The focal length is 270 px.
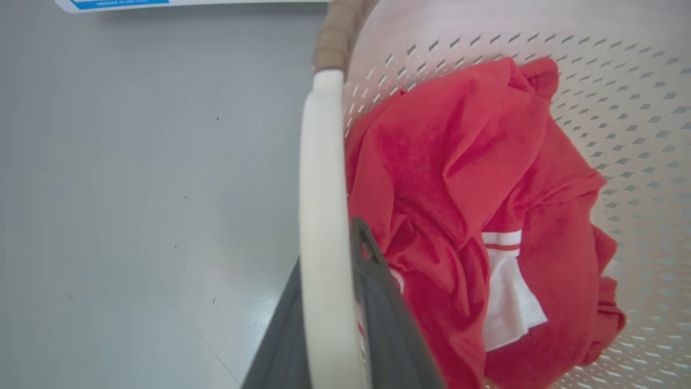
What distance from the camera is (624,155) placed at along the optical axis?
0.688ft

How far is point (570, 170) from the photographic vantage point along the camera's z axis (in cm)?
14.1

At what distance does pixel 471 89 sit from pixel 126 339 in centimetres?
27.5

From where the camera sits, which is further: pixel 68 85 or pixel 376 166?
pixel 68 85

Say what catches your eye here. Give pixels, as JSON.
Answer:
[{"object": "blue-and-white strip", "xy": [124, 1]}]

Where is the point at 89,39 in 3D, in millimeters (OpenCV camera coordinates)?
(-201, -115, 197)

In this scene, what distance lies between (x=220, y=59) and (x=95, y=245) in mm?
167

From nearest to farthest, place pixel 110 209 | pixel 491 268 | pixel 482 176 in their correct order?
pixel 482 176 → pixel 491 268 → pixel 110 209

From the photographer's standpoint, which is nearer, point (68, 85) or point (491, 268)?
point (491, 268)

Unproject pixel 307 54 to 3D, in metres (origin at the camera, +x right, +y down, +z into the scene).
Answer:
(-0.029, -0.108, 0.217)

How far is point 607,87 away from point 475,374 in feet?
0.726

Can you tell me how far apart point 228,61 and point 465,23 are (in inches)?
6.80

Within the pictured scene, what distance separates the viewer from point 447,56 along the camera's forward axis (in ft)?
0.466

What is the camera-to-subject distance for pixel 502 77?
5.45 inches

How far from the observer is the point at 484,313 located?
146mm

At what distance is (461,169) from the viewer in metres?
0.137

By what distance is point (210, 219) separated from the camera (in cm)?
19.5

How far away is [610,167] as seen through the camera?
0.221 metres
